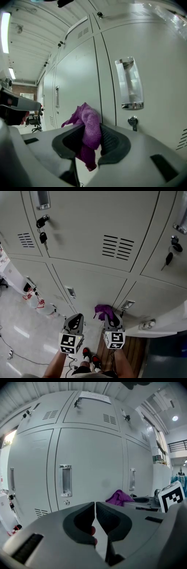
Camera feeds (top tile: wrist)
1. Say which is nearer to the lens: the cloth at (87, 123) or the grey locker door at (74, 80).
The cloth sits closer.
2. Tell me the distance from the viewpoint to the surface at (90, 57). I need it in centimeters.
I'd estimate 14.8 cm.
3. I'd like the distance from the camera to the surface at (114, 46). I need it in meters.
0.113 m, roughly.
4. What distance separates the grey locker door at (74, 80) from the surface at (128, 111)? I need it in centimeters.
They're about 17.0 cm apart.
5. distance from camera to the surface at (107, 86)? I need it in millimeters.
Its depth is about 117 mm.
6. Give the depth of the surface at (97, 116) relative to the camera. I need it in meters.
0.102 m from the camera.
